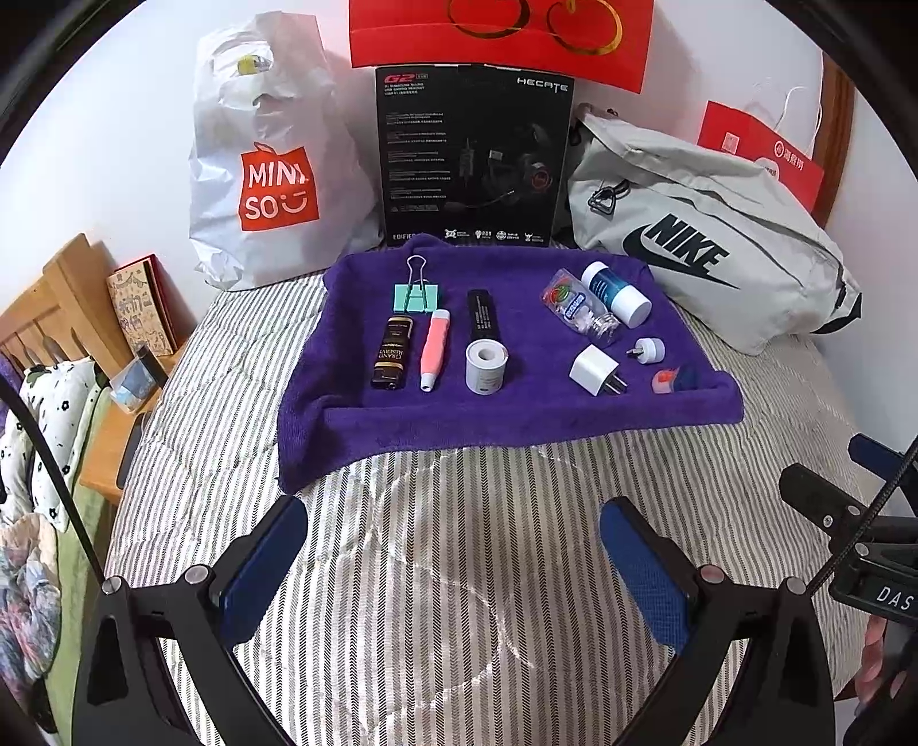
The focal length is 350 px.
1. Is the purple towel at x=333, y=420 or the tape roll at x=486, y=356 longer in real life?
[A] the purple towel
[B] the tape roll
[A] the purple towel
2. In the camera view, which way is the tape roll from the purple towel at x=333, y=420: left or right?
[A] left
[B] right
[B] right
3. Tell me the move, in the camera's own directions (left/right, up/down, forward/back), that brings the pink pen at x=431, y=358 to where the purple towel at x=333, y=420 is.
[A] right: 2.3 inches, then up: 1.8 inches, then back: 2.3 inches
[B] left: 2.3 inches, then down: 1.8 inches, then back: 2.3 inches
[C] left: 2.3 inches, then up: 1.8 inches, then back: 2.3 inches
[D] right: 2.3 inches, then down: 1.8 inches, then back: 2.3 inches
[B] left: 2.3 inches, then down: 1.8 inches, then back: 2.3 inches
